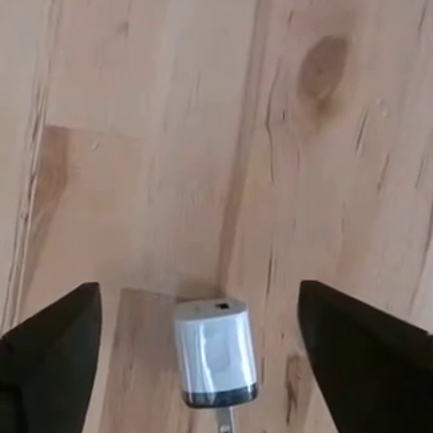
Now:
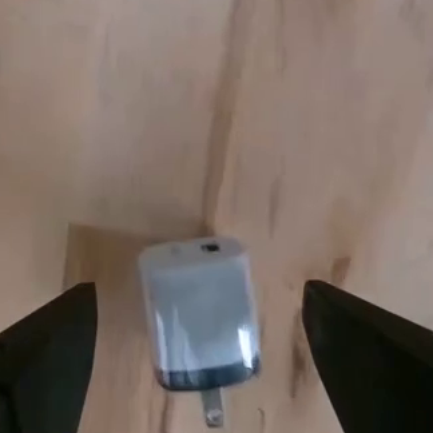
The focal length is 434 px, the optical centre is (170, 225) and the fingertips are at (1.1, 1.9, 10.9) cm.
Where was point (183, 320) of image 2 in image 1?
[202, 355]
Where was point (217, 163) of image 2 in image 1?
[227, 246]
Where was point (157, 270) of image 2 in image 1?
[183, 319]
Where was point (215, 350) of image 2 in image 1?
[226, 378]
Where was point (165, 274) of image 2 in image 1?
[189, 322]
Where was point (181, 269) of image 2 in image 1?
[201, 319]
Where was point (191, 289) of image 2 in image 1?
[208, 332]
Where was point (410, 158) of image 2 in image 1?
[367, 245]
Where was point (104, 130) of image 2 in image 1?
[149, 222]
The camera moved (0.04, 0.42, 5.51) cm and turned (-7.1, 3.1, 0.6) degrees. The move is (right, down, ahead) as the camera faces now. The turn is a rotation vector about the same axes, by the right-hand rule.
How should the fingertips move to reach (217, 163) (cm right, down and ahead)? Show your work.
Same point in image 1: (227, 246)
Lens distortion: small
Corrected for the turn = (227, 246) rotated by (7.1, -3.1, -0.6) degrees = (203, 192)
Shift in y = 192 - 163 = 29 px
Pixels from centre = 192 - 225 = -33 px
Depth = (focal length * move down - pixels from centre * move ahead) / shift = (434 * 0.42 - (-33) * 5.51) / 29 = (182.28 - (-181.83)) / 29 = 364.11 / 29 = 12.6 cm
Right of the camera = (x - centre x) * depth / focal length = (217 - 170) * 12.6 / 434 = 1.4 cm
Down from the camera = (y - centre y) * depth / focal length = (163 - 225) * 12.6 / 434 = -1.8 cm
Offset = (right, down, depth) - fingertips = (1.4, -1.8, 12.6) - (1.1, 1.9, 10.9) = (0.3, -3.7, 1.7) cm
Between the fingers? no
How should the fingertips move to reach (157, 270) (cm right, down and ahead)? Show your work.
Same point in image 1: (183, 319)
Lens distortion: small
Corrected for the turn = (183, 319) rotated by (7.1, -3.1, -0.6) degrees = (160, 264)
Shift in y = 264 - 270 = -6 px, too small to triangulate
Depth ~ 11.1 cm
Right of the camera = (x - centre x) * depth / focal length = (157 - 170) * 11.1 / 434 = -0.3 cm
Down from the camera = (y - centre y) * depth / focal length = (270 - 225) * 11.1 / 434 = 1.2 cm
Offset = (right, down, depth) - fingertips = (-0.3, 1.2, 11.1) - (1.1, 1.9, 10.9) = (-1.4, -0.7, 0.2) cm
Between the fingers? yes
